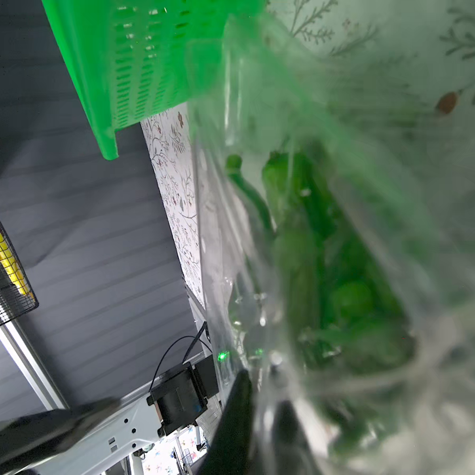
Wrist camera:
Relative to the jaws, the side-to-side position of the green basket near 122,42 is 5.8cm to the left.
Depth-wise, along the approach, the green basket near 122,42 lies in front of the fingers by 6.5cm.
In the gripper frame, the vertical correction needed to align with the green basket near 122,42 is 10.4cm up.
